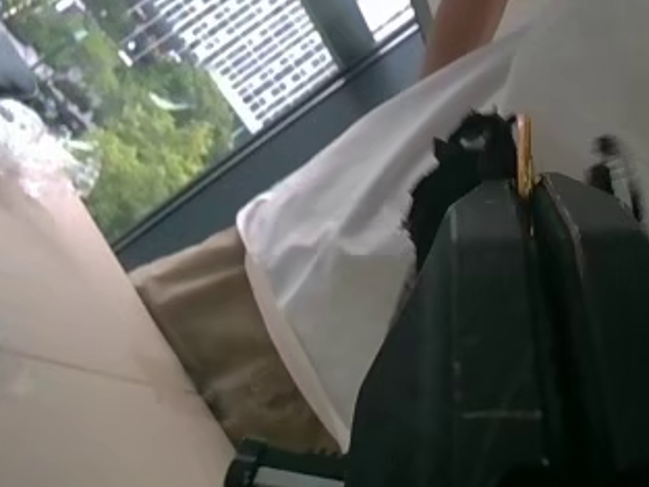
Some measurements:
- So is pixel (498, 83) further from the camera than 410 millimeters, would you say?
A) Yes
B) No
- A
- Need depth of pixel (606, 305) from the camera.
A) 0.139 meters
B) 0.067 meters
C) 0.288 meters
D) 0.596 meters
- B
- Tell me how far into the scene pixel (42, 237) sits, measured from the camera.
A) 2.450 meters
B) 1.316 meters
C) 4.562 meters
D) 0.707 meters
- D
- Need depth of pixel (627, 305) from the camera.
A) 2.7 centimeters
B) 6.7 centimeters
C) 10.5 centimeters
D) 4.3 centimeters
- B
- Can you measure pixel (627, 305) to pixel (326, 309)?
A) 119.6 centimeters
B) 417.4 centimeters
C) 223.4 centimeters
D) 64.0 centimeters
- D
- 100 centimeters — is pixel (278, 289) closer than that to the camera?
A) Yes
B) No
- A
